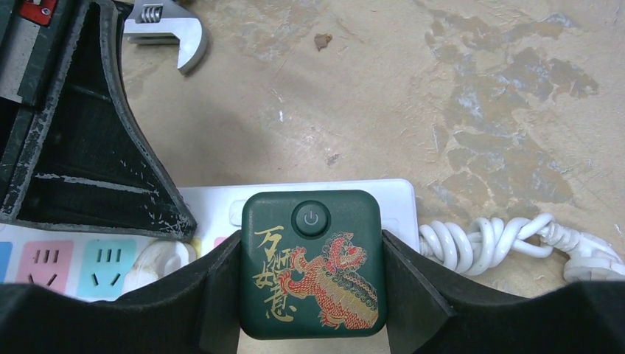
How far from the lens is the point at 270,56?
258 mm

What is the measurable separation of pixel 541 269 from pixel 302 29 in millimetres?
244

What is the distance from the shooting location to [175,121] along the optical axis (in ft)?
0.820

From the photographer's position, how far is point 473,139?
22.3 centimetres

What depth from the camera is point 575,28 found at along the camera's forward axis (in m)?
0.239

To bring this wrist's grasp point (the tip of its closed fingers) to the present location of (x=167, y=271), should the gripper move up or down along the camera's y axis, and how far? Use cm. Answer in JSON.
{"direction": "down", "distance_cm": 2.3}

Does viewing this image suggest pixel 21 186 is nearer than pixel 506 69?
Yes

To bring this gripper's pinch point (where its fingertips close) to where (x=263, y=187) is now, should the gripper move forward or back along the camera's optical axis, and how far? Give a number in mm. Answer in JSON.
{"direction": "forward", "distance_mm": 48}

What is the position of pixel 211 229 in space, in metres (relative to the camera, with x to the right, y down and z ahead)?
(-0.064, 0.029, 0.192)

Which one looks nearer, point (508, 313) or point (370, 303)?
point (508, 313)

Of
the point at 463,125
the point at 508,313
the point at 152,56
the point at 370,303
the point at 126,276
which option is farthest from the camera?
the point at 152,56

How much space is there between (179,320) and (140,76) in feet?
0.841

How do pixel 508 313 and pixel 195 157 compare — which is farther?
pixel 195 157

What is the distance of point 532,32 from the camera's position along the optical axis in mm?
242

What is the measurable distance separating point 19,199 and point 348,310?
0.141m

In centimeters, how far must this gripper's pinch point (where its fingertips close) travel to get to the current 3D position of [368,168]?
9.2

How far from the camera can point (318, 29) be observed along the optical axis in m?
0.261

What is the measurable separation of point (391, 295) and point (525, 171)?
0.504ft

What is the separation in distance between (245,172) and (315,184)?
2.09 inches

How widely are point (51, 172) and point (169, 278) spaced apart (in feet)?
0.316

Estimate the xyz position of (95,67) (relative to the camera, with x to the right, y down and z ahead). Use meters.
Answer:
(-0.096, -0.049, 0.136)

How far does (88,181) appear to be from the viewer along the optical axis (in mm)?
149

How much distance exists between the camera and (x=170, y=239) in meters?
0.182

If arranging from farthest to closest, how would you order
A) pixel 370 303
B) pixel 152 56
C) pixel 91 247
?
pixel 152 56
pixel 91 247
pixel 370 303

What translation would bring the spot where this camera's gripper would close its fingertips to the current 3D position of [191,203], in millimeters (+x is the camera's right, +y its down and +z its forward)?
(-77, -12, 49)

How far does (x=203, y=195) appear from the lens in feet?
0.650

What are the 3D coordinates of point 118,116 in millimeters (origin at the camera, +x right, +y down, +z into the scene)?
(-93, -30, 147)
